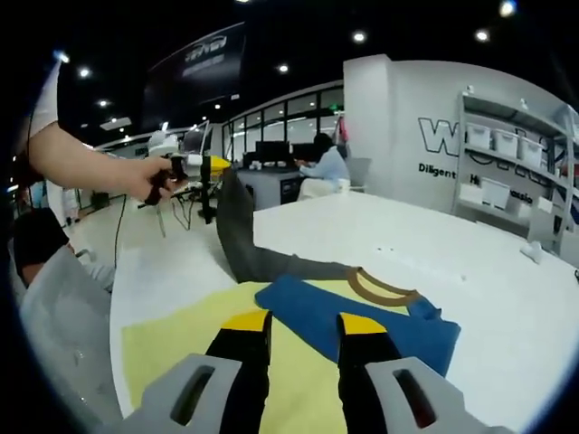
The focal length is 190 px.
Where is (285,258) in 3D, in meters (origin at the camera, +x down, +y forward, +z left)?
(0.068, 0.409, 0.031)

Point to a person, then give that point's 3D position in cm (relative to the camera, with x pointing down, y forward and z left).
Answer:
(326, 163), at (-71.2, 205.9, -29.4)

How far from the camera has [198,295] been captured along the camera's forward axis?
288mm

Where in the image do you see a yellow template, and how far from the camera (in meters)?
(181, 348), 0.181 meters

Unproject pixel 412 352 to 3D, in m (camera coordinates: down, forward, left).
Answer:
(0.161, 0.173, -0.144)

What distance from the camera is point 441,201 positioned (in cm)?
196.2

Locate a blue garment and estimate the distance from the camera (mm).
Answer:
(398,319), 233 mm

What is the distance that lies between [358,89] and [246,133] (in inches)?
163.24

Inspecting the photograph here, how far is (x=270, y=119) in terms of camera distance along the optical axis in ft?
14.674

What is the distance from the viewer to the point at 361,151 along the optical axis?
93.92 inches

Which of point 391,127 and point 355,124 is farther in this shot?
point 355,124

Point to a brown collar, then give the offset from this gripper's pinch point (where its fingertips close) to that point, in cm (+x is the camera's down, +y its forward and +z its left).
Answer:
[382, 287], offset (5.5, 18.1, -13.6)

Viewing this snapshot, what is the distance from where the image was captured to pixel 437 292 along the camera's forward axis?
27.7cm

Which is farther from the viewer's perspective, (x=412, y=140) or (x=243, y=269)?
(x=412, y=140)

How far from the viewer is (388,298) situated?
0.278 meters

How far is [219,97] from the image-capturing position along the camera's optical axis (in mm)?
501

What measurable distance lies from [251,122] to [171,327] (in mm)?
5909

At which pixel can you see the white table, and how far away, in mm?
(434, 235), 516 mm

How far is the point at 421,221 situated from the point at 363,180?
1.608m

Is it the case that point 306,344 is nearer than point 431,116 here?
Yes

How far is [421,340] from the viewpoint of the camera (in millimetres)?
187

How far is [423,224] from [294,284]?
0.560 metres

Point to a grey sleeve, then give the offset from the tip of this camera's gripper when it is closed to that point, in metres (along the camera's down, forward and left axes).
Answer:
(237,231), offset (-0.046, 0.251, 0.139)
